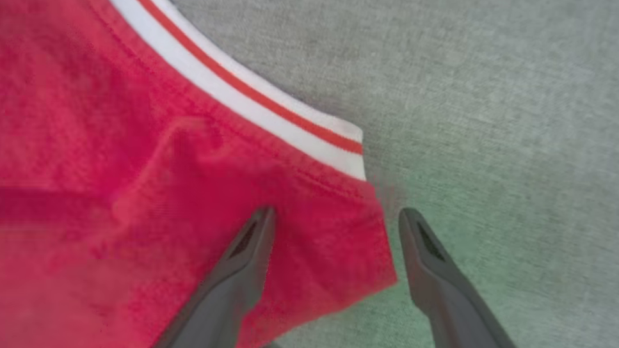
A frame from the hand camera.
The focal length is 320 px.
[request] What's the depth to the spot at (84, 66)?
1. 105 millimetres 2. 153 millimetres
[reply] 1. 105 millimetres
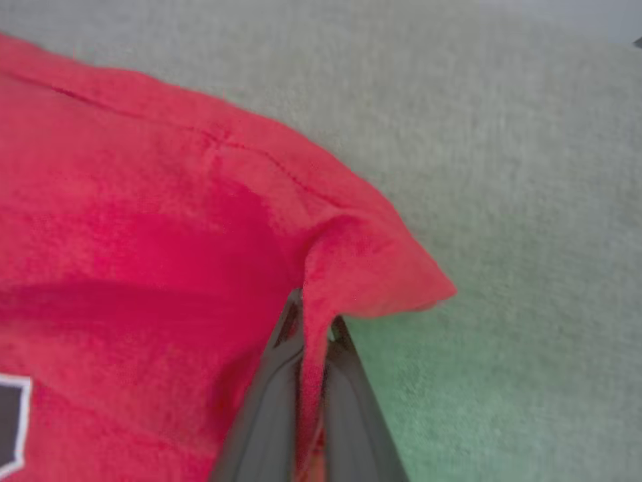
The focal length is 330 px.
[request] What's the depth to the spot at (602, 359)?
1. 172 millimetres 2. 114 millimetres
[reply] 2. 114 millimetres
